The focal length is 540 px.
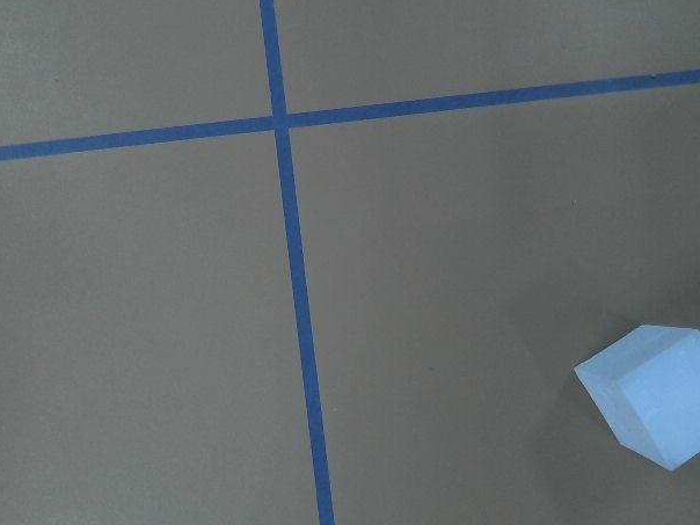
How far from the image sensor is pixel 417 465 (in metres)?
0.375

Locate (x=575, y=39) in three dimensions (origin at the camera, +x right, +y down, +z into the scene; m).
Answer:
(0.162, -0.160, 0.389)

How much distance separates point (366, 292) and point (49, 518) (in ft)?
0.887

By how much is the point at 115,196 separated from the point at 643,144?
378 mm

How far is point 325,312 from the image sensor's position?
1.240ft

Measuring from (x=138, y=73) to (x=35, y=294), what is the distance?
6.76 inches

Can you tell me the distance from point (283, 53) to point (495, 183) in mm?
177

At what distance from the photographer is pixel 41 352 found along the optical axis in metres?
0.373

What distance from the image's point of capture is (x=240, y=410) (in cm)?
37.4

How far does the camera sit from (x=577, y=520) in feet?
1.232

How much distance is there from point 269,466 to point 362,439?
67mm

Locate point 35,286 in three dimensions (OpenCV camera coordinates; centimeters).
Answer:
(-22.0, 1.7, 37.4)

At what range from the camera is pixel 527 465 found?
37.7 cm

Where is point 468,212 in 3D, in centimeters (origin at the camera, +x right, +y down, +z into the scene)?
(8.4, -3.5, 38.3)

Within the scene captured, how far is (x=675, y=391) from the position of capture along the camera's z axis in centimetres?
31.8

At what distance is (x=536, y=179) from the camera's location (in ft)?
1.261

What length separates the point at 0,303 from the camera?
0.374 m

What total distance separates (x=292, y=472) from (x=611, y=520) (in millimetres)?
227
